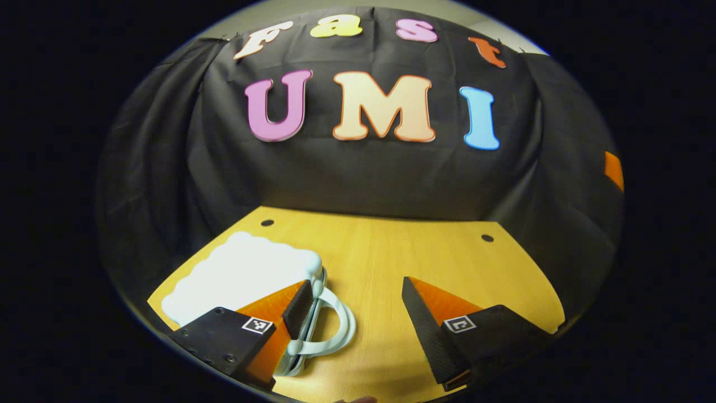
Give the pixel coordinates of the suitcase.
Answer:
[240,274]

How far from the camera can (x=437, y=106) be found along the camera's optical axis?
464 millimetres

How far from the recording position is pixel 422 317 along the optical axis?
0.286 ft

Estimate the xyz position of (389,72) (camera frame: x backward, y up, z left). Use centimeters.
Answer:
(-42.0, 47.8, -10.3)

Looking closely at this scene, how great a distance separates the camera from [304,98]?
0.474m

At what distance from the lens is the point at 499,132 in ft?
1.539

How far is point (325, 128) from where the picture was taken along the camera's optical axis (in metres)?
0.535

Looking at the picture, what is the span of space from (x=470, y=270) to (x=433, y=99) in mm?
592

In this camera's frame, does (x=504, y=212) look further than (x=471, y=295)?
Yes

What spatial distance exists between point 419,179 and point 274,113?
0.581 meters

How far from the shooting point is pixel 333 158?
0.588 meters

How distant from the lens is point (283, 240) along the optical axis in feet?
1.671

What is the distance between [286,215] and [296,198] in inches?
3.43

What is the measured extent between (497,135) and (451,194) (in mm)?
335

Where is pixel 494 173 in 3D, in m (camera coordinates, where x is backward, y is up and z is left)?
(-0.546, 0.137, -0.546)

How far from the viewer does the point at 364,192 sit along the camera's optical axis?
0.644 m

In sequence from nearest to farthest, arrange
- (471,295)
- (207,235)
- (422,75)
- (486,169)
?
(471,295)
(422,75)
(486,169)
(207,235)

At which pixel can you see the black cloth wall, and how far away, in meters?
[363,173], 0.608 meters

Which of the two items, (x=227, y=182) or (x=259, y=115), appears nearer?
(x=259, y=115)
